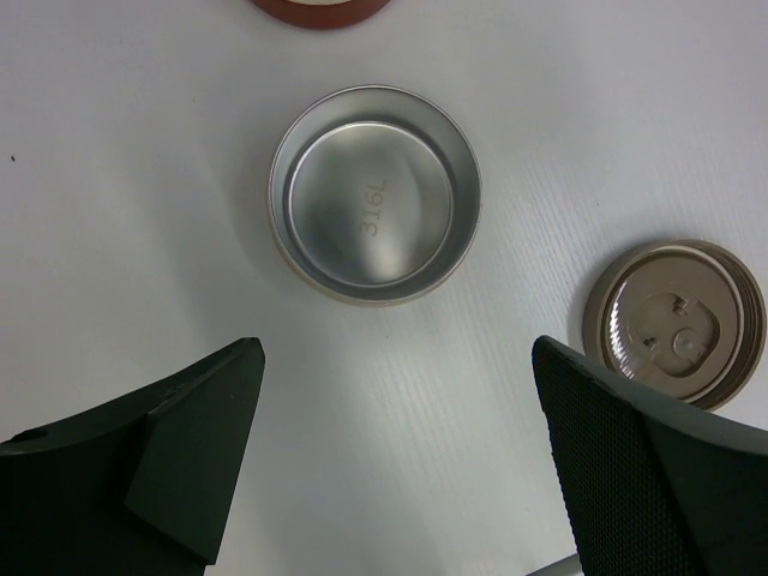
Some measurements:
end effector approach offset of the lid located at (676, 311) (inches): 4
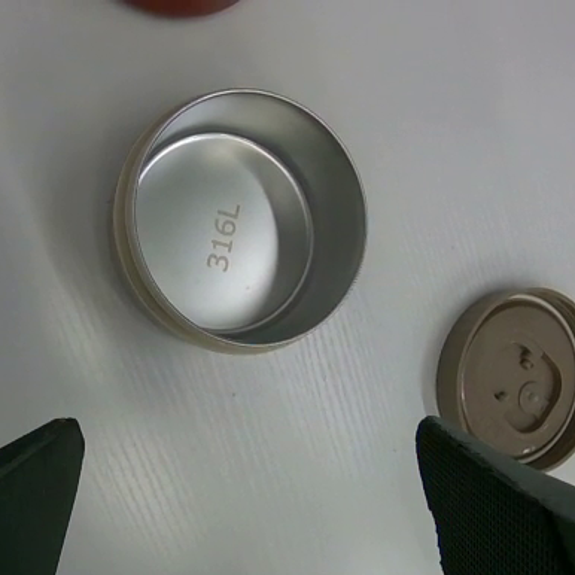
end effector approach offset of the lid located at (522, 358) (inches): 6
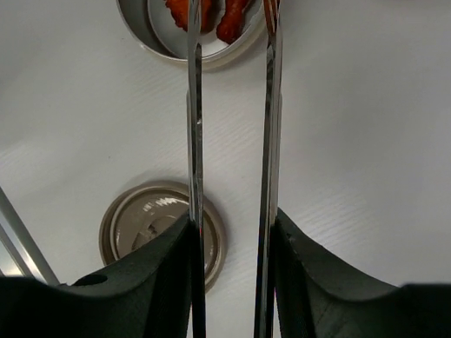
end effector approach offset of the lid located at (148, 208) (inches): 4
